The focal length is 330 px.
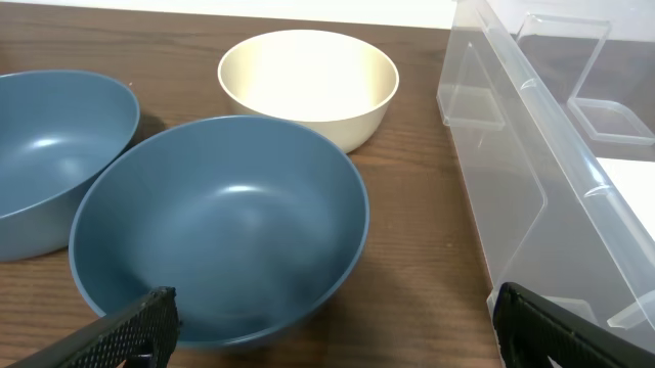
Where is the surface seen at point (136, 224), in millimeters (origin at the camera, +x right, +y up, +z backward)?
(-132, -27, -227)

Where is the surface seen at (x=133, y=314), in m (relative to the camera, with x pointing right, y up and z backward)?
(-0.045, -0.030, -0.075)

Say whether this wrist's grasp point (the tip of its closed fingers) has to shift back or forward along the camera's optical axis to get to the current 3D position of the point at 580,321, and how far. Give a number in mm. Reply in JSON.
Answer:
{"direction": "back", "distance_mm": 27}

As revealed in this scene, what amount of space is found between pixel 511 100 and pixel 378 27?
416 mm

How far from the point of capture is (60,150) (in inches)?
11.75

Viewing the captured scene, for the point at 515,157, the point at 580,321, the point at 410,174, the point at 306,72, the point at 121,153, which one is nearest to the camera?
the point at 580,321

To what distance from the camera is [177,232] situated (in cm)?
25.6

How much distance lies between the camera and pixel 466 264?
25.9 centimetres

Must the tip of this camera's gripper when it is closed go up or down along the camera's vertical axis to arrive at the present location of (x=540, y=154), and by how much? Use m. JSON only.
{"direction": "up", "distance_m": 0.049}

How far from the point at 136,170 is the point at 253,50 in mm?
190

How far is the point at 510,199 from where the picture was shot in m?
0.212

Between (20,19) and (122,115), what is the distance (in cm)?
37.7

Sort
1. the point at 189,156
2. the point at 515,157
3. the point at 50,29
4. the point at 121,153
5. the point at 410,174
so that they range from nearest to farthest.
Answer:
the point at 515,157
the point at 121,153
the point at 189,156
the point at 410,174
the point at 50,29

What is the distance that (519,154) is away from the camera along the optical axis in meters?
0.196

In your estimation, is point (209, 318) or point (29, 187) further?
point (29, 187)

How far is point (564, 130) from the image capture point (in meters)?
0.154

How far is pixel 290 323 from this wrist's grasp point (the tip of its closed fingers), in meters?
0.071

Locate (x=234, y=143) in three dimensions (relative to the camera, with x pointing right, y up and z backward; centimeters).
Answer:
(-7.4, 3.2, -26.2)

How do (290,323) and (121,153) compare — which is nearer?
(290,323)

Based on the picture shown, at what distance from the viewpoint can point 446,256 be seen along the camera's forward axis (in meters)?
0.262

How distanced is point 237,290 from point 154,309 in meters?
0.154

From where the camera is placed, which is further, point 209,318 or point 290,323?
point 209,318

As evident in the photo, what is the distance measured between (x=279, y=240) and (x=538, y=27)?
363 millimetres

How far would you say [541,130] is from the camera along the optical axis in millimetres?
163

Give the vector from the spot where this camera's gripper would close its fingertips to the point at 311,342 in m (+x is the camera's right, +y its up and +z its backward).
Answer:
(-0.010, -0.067, -0.115)

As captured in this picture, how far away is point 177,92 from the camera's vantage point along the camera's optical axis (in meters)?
0.384

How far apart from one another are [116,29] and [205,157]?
0.370m
